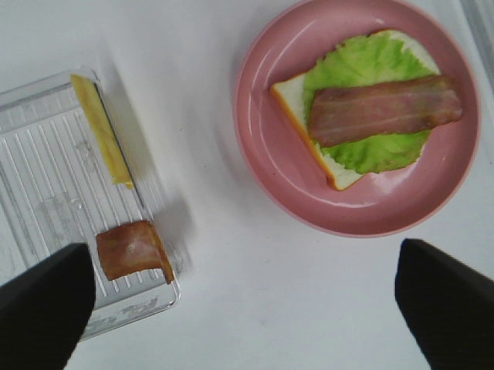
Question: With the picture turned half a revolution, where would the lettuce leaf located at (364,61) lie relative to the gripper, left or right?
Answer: left

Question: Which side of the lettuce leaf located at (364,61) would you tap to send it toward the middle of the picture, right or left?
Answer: right

